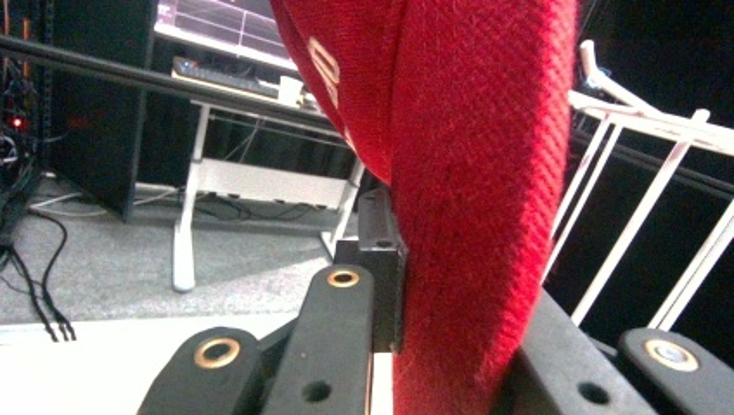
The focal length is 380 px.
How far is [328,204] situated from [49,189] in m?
1.167

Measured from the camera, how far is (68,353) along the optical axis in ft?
1.272

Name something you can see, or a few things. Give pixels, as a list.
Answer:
- red weave [468, 173]

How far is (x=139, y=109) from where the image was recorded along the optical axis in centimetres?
123.2

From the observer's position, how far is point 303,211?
221.8cm

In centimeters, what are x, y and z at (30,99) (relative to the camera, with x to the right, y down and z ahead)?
(-119.0, -38.2, 132.2)

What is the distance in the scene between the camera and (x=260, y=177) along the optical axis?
1.589 metres

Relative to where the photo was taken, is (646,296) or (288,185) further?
(288,185)

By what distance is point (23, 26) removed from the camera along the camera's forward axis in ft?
3.996

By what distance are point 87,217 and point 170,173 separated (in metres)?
0.407

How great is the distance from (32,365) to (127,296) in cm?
96.1

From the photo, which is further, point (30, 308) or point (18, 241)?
point (18, 241)

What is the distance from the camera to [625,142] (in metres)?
1.253

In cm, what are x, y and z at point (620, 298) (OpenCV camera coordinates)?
(86.0, 30.9, 125.1)

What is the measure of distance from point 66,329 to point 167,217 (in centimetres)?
71.3

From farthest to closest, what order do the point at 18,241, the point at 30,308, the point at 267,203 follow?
the point at 267,203, the point at 18,241, the point at 30,308

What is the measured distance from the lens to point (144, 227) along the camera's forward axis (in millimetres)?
1559

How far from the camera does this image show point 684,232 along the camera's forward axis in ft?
3.773
